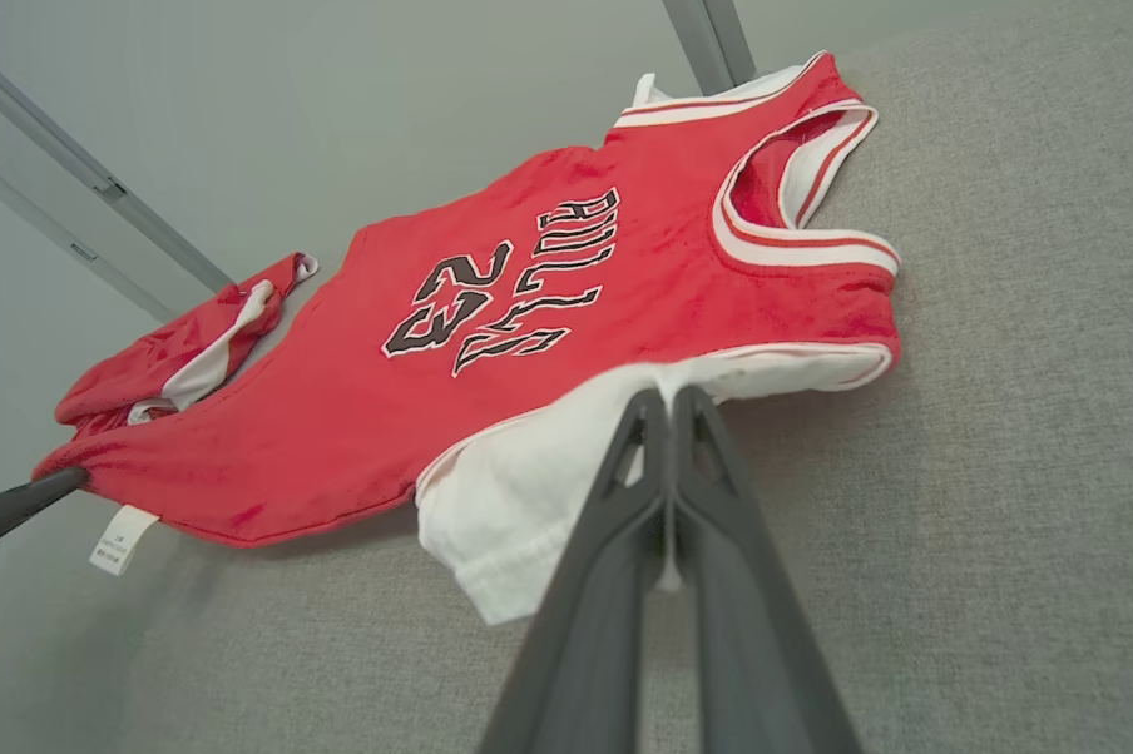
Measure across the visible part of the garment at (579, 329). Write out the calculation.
Physical size ≈ 34.3 cm
Endpoints: (265, 543), (862, 138)
Size in pixels = √((862 - 265)² + (543 - 138)²) = 721 px
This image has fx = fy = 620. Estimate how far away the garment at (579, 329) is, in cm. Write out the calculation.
Depth = focal length × physical size / size in pixels = 620 × 34.3 / 721 = 29.5 cm
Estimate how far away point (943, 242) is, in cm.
23.4
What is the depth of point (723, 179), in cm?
31.6
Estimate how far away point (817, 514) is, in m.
0.189
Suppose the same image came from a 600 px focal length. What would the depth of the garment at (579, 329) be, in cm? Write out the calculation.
Depth = focal length × physical size / size in pixels = 600 × 34.3 / 721 = 28.5 cm
